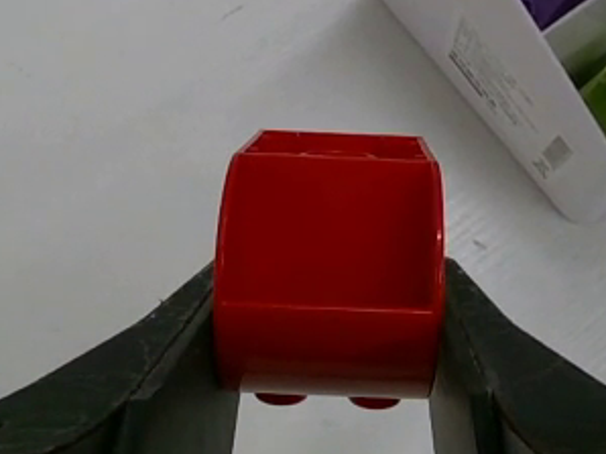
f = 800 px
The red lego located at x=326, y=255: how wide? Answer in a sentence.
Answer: That'd be about 0.034 m.
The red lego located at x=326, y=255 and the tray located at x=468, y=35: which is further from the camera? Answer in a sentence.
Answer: It would be the tray.
